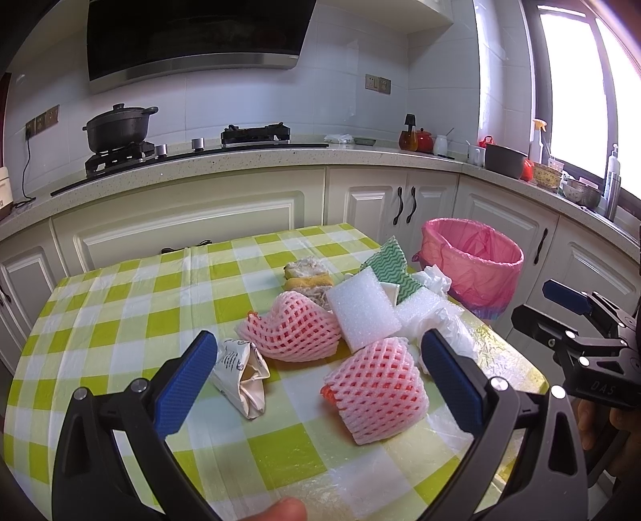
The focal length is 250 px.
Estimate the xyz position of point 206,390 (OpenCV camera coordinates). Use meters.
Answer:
(-0.124, 0.139, 0.227)

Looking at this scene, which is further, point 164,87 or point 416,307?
point 164,87

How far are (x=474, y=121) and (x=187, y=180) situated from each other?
120.4cm

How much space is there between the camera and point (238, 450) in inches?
6.83

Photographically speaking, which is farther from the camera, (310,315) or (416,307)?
(416,307)

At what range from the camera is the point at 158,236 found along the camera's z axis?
49.3cm

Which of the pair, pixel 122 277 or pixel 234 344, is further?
pixel 122 277

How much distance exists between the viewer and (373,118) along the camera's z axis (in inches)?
46.32

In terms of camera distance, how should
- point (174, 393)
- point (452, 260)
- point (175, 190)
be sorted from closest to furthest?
point (174, 393) < point (452, 260) < point (175, 190)

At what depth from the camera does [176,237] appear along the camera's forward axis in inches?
20.39

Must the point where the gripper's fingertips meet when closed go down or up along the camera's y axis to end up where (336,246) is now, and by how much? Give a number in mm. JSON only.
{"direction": "up", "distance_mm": 74}

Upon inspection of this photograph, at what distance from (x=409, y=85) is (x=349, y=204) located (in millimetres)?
1109

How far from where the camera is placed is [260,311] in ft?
1.152

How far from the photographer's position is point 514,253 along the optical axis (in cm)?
43.0

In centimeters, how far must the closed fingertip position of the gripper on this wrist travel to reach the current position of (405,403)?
11.3

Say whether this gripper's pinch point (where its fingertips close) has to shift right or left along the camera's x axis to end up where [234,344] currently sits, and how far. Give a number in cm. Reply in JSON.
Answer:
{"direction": "left", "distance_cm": 8.2}

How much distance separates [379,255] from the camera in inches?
15.44

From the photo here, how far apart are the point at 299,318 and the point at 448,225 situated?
487 millimetres

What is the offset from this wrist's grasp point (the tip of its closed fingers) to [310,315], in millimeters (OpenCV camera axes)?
(-9, 18, 122)

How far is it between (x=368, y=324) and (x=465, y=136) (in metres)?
1.183

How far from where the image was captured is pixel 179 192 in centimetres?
47.1

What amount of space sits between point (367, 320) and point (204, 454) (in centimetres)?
20.8

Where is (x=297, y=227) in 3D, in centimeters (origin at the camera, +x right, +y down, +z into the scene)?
(-5.7, -9.8, 65.8)

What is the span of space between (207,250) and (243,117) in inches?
29.33

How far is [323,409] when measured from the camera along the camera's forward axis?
222 millimetres

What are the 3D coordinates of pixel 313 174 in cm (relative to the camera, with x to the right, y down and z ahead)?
(-1.4, -22.6, 59.8)

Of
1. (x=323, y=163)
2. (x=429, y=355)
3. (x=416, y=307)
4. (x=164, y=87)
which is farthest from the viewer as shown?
(x=164, y=87)
